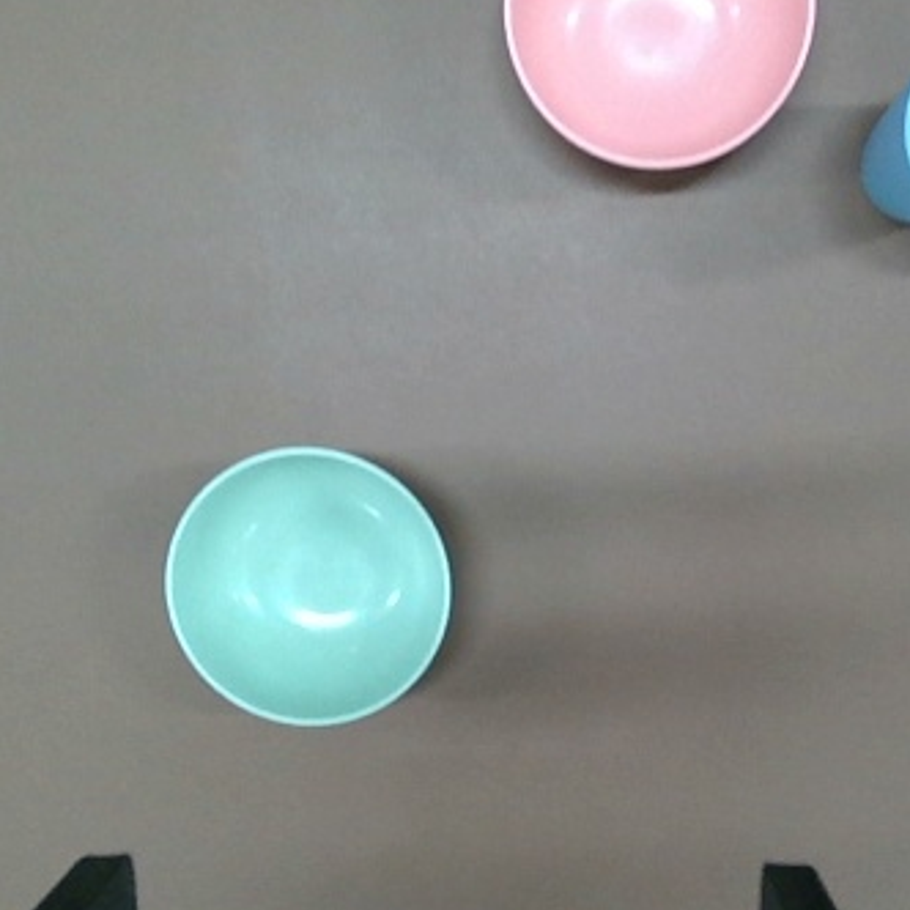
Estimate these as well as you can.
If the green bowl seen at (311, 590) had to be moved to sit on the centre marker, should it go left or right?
Right

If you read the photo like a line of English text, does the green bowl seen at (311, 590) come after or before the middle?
Before

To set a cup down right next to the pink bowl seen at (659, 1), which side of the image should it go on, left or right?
Right

